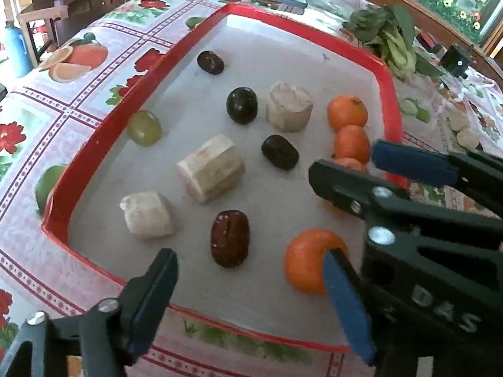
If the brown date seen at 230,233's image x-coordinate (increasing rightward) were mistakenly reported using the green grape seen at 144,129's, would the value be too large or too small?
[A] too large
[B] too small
B
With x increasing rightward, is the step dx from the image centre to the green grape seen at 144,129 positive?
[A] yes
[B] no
B
